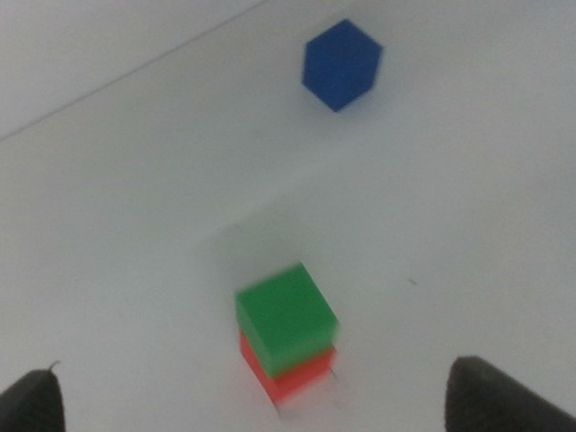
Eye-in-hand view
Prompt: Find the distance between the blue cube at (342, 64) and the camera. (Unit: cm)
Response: 57.4 cm, roughly.

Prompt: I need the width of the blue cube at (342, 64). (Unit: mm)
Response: Approximately 71 mm.

